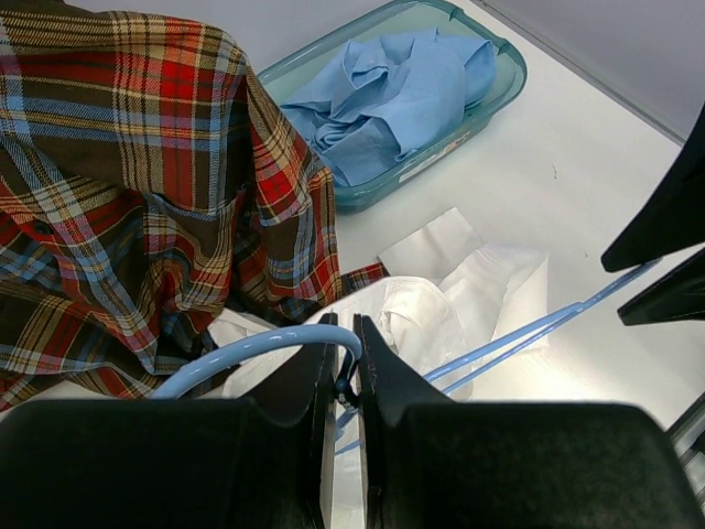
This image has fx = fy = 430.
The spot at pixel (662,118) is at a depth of 65.7 cm.
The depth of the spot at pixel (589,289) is 51.6 cm.
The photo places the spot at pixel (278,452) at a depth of 3.8 cm.
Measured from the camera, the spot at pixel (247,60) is 23.9 cm away.
